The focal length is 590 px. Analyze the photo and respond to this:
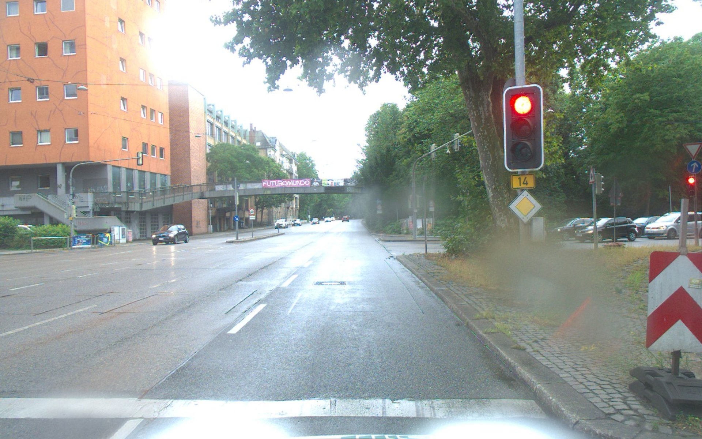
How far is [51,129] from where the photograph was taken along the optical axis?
55.6 m

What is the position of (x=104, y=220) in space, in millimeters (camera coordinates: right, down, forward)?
(-22375, 366, 52300)

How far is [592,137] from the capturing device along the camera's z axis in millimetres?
60428

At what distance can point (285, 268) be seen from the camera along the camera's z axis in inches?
763

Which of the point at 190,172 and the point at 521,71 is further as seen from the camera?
the point at 190,172

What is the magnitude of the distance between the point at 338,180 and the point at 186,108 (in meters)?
22.2

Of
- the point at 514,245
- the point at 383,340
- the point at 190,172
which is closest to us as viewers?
the point at 383,340

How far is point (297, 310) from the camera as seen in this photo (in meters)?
10.3

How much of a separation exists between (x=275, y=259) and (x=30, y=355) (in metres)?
17.7

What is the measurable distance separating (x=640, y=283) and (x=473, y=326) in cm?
614

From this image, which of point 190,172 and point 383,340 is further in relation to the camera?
point 190,172

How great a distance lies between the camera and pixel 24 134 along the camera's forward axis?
184 ft

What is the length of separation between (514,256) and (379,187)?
42.9m

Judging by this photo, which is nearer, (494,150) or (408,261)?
(408,261)

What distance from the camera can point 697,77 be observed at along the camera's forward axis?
190ft

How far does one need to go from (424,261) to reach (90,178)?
48.8 meters

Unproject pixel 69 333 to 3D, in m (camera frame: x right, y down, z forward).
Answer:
(-3.99, 1.55, 8.21)

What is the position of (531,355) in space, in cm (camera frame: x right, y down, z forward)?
(190, 145, 643)

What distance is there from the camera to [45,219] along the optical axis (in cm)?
5359

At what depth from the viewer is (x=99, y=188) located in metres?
58.3

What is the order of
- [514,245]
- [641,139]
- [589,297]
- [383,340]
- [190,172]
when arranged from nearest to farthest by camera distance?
[383,340] < [589,297] < [514,245] < [641,139] < [190,172]

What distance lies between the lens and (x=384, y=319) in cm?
936

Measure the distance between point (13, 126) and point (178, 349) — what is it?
193ft
